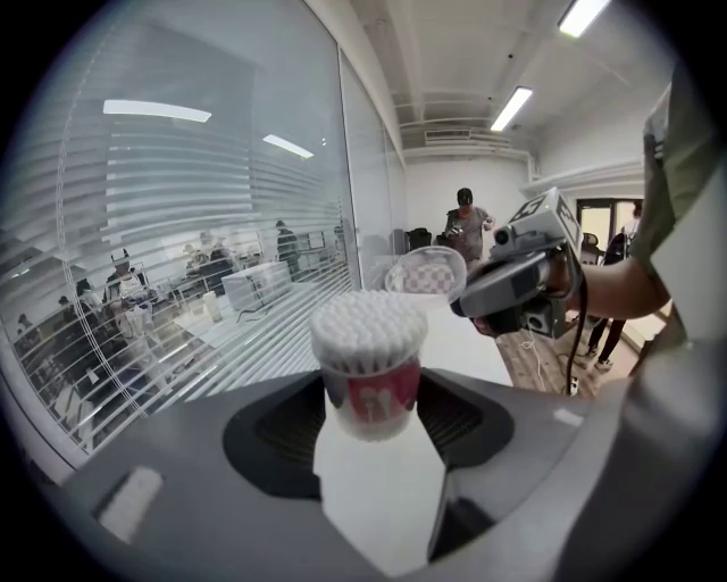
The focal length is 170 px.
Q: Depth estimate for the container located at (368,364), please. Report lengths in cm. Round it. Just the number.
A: 6
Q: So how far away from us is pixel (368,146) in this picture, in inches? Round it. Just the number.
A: 40
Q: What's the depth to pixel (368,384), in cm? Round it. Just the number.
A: 6
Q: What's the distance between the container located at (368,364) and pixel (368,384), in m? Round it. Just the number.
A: 0.01
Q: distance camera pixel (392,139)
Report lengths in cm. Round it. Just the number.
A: 192
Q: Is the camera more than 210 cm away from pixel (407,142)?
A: Yep.
